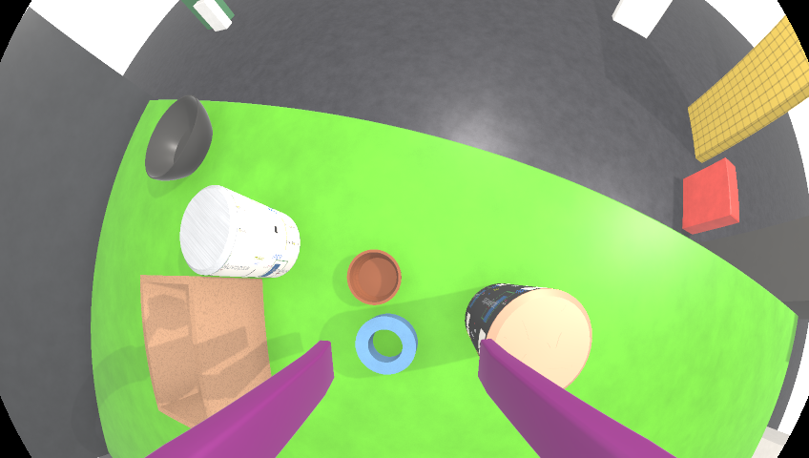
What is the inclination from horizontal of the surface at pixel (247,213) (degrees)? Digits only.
90

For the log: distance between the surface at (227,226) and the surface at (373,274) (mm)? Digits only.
142

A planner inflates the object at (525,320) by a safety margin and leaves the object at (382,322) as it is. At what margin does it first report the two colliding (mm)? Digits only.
47

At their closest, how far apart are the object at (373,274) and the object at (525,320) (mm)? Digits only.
65

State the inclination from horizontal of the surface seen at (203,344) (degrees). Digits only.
90

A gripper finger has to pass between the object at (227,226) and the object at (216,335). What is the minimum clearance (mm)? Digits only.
5

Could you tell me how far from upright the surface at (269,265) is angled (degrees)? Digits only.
0

